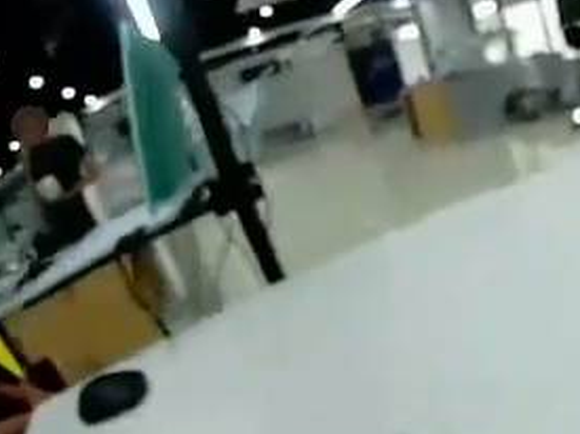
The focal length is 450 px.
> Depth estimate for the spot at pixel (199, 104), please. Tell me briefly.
About 0.650 m from the camera.
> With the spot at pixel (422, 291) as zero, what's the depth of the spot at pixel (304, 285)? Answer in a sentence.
The spot at pixel (304, 285) is farther by 0.128 m.
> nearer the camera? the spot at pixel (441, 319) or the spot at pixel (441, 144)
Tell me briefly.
The spot at pixel (441, 319), I think.
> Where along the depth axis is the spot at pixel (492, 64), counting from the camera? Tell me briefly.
About 4.517 m from the camera.
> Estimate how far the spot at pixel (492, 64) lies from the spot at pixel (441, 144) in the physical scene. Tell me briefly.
About 1.129 m.
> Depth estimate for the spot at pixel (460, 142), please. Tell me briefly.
Looks like 4.688 m.
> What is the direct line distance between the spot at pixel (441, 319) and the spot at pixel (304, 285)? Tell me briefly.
0.222 m or so.
